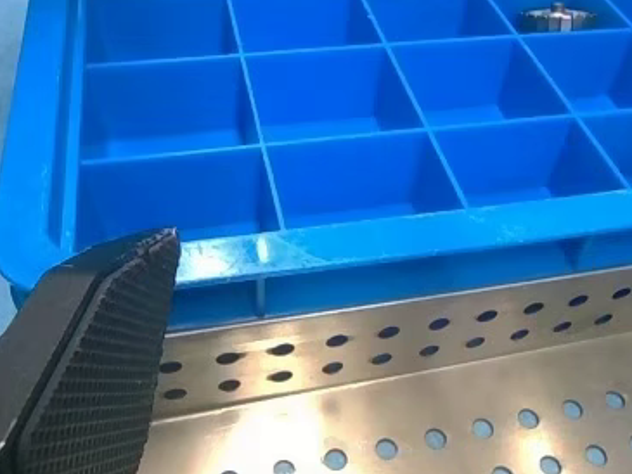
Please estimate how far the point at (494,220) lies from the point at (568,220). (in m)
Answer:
0.022 m
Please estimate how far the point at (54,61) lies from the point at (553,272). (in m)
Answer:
0.167 m
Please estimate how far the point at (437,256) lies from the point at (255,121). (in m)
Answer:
0.084 m
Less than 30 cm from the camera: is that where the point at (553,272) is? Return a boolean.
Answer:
true
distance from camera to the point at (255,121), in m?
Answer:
0.233 m
